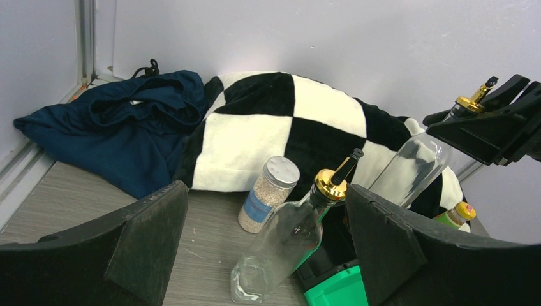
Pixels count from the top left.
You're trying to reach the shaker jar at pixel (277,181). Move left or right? Right.
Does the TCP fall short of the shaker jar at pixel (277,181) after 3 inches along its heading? Yes.
